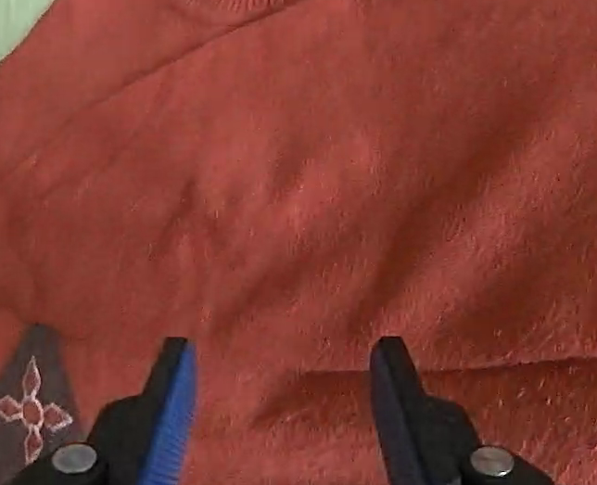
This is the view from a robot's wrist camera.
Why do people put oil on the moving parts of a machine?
Oil reduces friction, so the parts move smoothly and wear out more slowly.
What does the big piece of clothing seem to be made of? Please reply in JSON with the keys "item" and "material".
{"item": "clothing", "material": "soft, fuzzy knit fabric"}
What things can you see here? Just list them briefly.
A reddish knit garment, two gripper fingers, a dark patch with a pink flower-like design, and a bit of pale green in the corner.
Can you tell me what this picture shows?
A close-up view from a gripper, with its two dark fingers pointing at a wrinkled reddish-orange knit garment that fills most of the frame.
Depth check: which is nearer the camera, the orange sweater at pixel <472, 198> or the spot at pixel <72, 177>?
The orange sweater at pixel <472, 198>.
